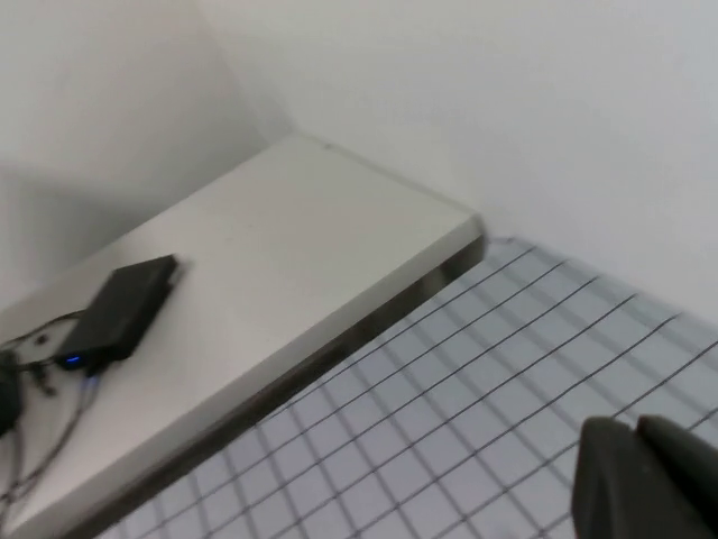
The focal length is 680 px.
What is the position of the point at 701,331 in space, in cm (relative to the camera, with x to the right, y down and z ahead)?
(30.2, 4.6, 58.7)

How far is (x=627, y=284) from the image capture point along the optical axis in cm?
64.0

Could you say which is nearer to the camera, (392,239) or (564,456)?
(564,456)

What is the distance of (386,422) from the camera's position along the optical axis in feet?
2.123

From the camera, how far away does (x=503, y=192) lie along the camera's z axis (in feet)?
2.350

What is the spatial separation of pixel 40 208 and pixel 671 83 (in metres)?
1.077

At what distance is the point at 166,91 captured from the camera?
4.066 ft

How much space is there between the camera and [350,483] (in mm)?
607

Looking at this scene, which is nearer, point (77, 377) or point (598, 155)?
point (598, 155)

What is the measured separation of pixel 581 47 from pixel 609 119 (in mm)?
59

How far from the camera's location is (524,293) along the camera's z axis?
0.714 meters

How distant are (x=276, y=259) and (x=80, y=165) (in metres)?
0.493

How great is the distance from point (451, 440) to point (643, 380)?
0.169 metres

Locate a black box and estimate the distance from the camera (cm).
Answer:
(119, 303), 96.3 cm

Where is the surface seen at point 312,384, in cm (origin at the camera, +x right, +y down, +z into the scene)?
(-4.4, 12.5, 79.5)

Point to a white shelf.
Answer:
(258, 281)

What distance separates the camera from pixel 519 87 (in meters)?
0.587

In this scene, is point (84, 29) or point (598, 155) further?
point (84, 29)

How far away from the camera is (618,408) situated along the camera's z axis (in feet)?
1.844
